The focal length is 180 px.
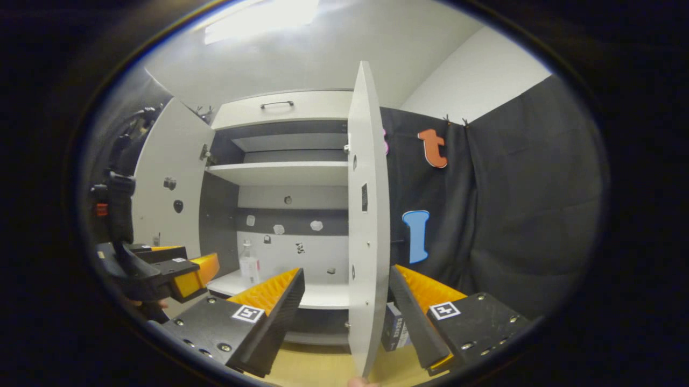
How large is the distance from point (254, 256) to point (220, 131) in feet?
1.883

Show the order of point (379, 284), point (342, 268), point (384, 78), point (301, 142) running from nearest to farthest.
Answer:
point (379, 284)
point (301, 142)
point (342, 268)
point (384, 78)

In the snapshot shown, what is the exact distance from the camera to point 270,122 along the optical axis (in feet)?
1.376

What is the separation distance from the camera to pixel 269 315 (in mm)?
71

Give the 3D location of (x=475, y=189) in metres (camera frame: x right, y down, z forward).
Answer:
(0.721, -0.052, 0.769)

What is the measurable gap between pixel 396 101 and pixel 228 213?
6.125 feet

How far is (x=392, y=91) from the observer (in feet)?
4.463

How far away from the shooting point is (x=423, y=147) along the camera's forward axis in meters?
0.800

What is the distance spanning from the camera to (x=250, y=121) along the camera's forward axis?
404 mm

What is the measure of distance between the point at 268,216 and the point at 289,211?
97 millimetres

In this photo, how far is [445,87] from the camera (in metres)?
0.901

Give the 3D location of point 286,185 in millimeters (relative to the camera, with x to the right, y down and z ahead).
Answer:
(-248, -57, 691)

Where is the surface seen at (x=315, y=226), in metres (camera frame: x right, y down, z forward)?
(-0.127, 0.136, 0.696)

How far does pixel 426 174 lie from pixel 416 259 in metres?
0.501

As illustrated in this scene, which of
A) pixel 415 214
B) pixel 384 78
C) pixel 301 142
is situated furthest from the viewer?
pixel 384 78

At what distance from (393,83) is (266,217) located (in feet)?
5.325

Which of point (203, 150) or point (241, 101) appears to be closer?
point (203, 150)

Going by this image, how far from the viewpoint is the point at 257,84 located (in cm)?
100.3

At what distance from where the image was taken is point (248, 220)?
644 millimetres

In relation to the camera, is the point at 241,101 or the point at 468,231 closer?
the point at 241,101

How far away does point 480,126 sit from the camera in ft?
2.205

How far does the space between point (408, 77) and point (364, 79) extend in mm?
1466

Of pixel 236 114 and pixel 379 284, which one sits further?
pixel 236 114
